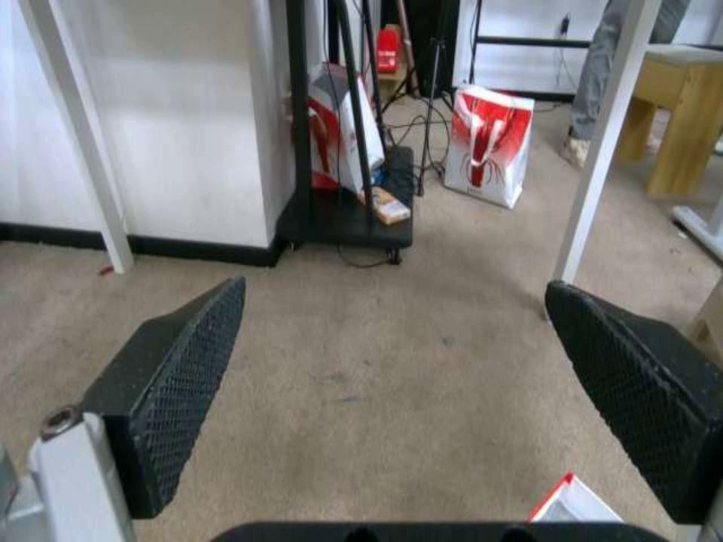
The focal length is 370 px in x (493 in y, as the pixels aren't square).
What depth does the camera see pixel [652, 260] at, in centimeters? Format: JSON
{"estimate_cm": 116.9}
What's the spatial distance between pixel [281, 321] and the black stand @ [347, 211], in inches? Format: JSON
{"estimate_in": 15.3}
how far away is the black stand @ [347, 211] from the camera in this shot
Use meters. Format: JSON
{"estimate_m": 1.180}
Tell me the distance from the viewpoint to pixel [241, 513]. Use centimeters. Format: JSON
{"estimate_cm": 58.1}
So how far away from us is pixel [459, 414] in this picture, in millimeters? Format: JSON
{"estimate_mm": 737}
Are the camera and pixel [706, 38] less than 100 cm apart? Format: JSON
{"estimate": false}
